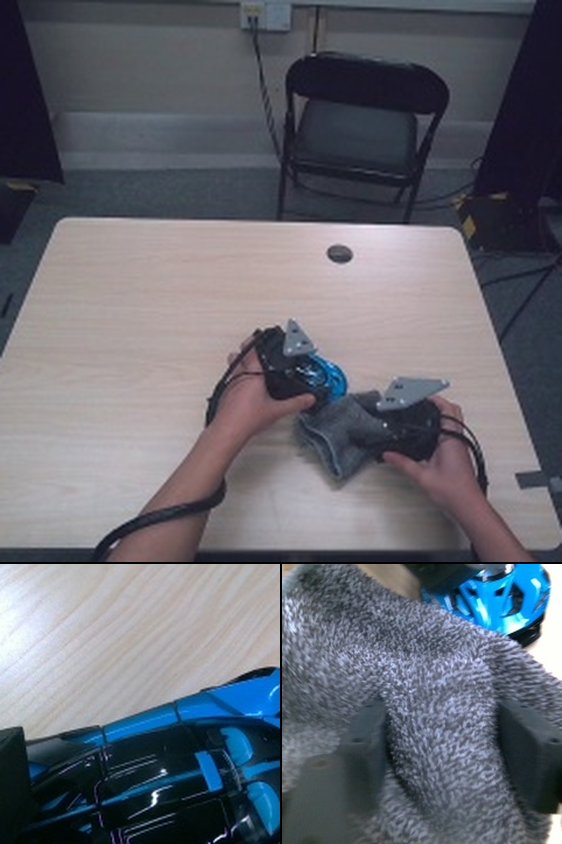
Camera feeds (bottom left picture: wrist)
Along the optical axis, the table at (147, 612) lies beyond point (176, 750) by 7.7 cm.
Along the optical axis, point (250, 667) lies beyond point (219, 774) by 5.6 cm.
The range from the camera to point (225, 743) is 10.5 cm.
